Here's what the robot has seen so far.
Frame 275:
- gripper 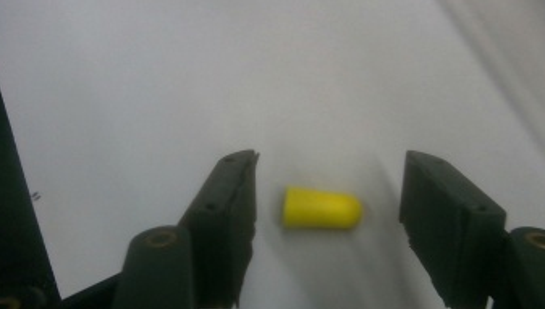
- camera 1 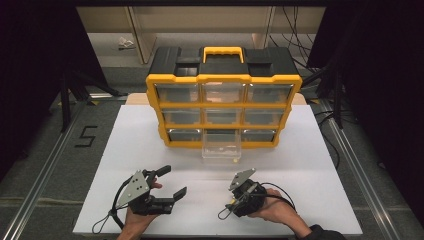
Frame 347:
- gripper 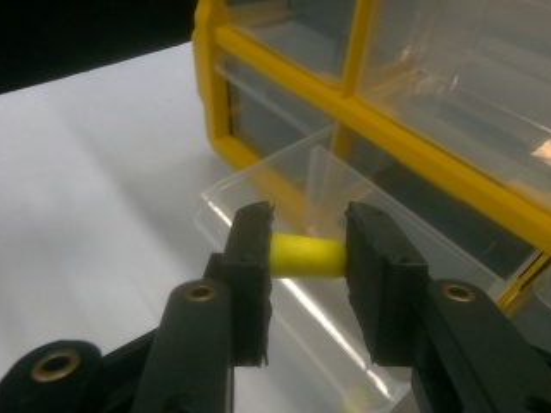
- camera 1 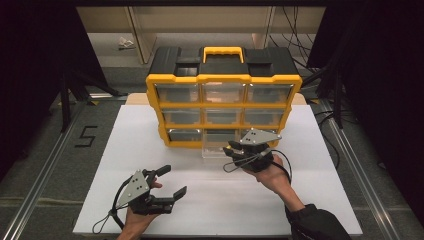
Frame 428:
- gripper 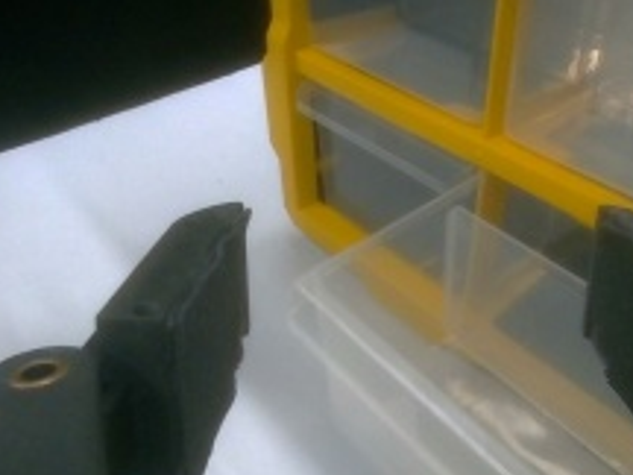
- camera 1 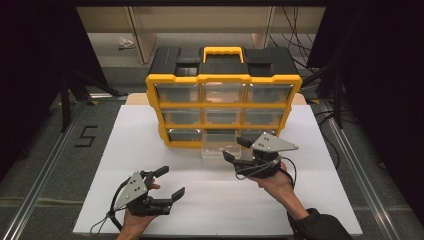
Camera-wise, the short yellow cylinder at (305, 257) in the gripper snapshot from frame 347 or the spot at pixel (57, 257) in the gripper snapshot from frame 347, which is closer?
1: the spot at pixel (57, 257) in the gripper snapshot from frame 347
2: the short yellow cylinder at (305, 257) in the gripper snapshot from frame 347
2
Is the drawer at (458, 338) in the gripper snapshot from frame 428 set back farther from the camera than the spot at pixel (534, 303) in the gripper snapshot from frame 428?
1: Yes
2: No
1
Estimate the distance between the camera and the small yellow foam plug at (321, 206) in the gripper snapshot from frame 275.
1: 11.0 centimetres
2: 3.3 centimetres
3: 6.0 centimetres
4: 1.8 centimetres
1
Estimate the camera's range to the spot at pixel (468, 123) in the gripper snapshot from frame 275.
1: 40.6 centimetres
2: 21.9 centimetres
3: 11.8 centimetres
3
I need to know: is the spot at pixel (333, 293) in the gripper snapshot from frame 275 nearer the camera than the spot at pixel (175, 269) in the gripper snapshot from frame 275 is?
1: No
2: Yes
1
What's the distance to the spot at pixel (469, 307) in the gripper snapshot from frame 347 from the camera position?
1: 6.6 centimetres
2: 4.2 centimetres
1
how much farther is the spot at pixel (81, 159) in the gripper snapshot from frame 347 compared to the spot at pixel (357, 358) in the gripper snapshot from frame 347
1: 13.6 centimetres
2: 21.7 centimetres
2
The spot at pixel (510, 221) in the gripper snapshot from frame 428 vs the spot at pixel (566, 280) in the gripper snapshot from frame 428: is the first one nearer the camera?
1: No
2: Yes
1
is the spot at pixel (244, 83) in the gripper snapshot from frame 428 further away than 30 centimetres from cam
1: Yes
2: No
1
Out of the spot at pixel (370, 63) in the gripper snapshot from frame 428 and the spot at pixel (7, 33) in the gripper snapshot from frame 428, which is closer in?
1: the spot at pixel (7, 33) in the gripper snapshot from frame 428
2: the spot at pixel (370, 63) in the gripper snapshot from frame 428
2
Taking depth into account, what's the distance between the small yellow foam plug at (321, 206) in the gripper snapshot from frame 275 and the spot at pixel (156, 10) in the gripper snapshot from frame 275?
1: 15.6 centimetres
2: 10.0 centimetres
2
